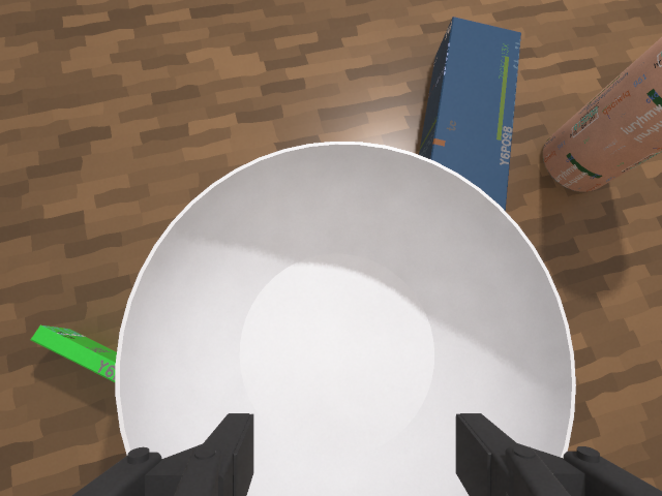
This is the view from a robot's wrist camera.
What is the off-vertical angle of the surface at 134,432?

2 degrees

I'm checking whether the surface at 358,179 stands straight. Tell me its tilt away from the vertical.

17 degrees

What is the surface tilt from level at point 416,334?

0 degrees

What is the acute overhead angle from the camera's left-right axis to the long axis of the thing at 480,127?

78 degrees

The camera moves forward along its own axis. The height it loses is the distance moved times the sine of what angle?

73 degrees

